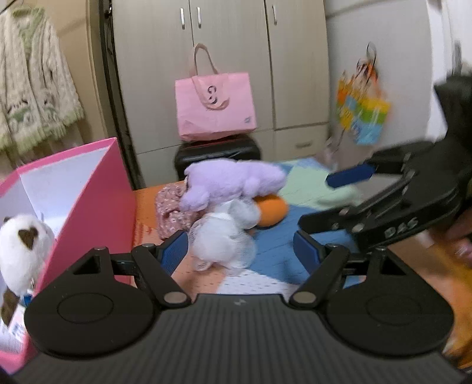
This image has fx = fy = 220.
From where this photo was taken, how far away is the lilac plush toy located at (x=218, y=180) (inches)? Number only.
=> 7.9
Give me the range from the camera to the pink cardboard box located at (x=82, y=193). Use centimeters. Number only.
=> 13.3
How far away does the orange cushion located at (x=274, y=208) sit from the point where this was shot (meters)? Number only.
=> 0.232
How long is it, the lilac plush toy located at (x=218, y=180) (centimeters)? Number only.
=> 9.5
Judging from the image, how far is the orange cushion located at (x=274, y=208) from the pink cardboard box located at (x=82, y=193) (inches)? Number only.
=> 7.2
